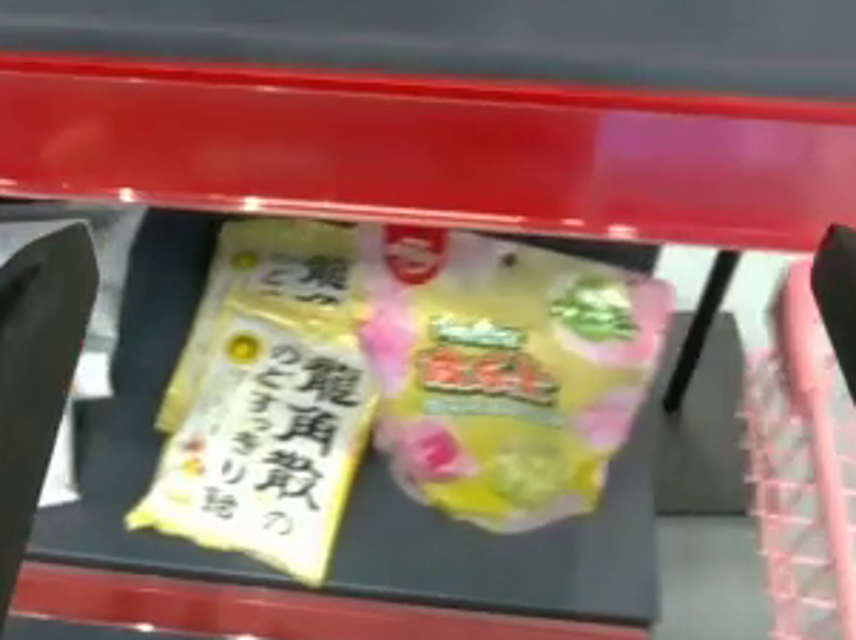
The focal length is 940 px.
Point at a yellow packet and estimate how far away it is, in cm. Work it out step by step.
Pixel: (263, 448)
Edge pixels: (225, 548), (294, 328)
Span in the image = sqrt((294 - 225)**2 + (548 - 328)**2) = 231 px
True span ~ 15.8 cm
Depth = focal length * true span / span in the image = 940 * 15.8 / 231 = 64.3 cm
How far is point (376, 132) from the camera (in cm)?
24.2
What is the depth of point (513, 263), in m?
0.492
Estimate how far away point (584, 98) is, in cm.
23.1
